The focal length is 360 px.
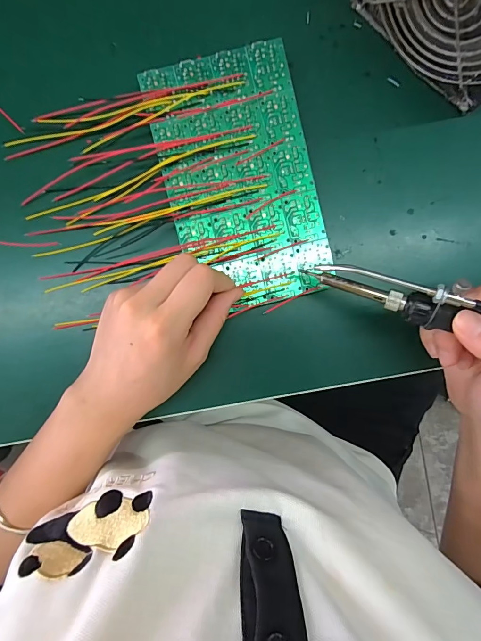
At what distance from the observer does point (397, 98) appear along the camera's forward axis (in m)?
0.268

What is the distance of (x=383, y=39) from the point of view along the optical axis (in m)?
0.265

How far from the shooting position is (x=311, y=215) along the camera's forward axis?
258 mm

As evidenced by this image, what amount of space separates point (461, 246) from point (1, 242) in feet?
1.119

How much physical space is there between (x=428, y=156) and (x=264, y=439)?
26.0cm

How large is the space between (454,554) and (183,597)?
0.844 ft

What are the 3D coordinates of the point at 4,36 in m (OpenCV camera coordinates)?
(-0.165, -0.199, 0.256)

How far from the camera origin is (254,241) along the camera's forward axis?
10.16 inches

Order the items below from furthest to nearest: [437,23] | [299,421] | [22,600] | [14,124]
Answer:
[299,421], [14,124], [437,23], [22,600]

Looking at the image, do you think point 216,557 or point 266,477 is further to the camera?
point 266,477

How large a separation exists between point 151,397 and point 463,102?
0.300 meters

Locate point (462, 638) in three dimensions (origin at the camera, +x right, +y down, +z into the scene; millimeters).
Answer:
(99, 142, 162)

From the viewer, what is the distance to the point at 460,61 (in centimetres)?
23.6

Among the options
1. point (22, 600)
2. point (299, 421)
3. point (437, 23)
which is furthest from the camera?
point (299, 421)

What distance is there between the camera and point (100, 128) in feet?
0.840

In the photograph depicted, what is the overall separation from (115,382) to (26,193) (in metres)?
0.159

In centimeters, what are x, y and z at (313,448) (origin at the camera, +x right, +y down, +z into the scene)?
(6.3, 11.0, 31.2)

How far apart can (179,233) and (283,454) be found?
18.5 cm

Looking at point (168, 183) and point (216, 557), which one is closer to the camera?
point (216, 557)

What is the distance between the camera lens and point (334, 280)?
9.20 inches

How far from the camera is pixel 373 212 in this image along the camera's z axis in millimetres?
272

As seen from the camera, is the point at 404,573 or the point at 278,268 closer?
the point at 404,573

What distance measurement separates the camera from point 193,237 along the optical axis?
0.258 m
